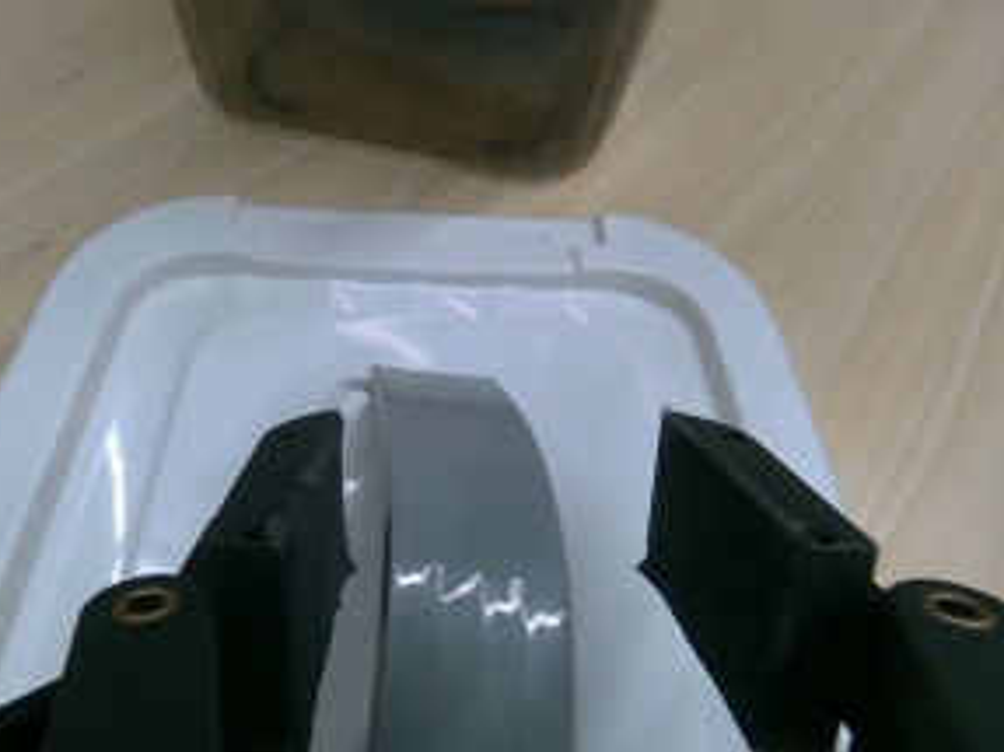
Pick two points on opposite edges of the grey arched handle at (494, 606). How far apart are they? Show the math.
True size ≈ 2.1 cm
Edges: (385, 603), (567, 609)
Apparent size = √((567 - 385)² + (609 - 603)²) = 182 px
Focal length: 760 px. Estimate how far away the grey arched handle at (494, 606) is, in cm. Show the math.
Depth = focal length × true size / apparent size = 760 × 2.1 / 182 = 8.8 cm
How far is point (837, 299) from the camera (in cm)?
20.0
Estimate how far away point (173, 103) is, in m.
0.234
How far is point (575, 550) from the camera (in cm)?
15.3
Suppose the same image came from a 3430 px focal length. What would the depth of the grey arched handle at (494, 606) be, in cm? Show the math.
Depth = focal length × true size / apparent size = 3430 × 2.1 / 182 = 39.6 cm
